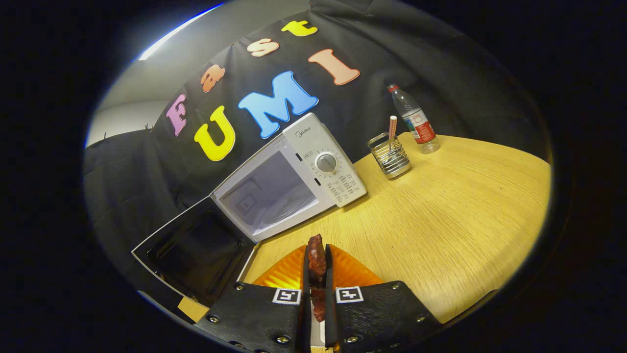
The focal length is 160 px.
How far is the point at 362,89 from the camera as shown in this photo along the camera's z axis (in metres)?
0.593

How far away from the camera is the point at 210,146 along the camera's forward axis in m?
0.752

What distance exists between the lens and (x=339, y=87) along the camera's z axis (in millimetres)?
606

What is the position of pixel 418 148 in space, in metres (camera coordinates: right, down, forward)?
(0.288, -0.114, 0.391)

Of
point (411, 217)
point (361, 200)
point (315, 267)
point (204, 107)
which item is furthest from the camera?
point (204, 107)

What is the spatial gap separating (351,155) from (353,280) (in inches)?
25.85

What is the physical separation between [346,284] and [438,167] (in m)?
0.314

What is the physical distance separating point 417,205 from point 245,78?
974 millimetres

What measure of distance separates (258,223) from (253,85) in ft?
2.499

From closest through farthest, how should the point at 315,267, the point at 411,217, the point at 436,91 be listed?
the point at 315,267 < the point at 411,217 < the point at 436,91

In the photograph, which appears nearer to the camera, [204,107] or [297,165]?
[297,165]

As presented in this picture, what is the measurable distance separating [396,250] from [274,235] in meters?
0.373

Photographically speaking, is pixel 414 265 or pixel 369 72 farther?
pixel 369 72

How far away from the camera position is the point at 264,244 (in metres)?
0.439

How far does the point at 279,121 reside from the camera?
687mm

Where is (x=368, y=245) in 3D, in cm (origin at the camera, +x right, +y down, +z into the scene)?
(7.6, 11.0, 21.9)

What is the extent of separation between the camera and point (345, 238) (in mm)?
269

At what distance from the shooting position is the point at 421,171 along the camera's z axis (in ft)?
0.982

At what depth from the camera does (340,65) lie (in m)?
0.566

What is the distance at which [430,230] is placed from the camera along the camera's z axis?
16.8cm

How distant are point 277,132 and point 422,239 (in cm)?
72.2

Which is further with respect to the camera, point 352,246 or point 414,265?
point 352,246

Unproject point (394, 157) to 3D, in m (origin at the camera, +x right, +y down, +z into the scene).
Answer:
(0.168, -0.064, 0.325)
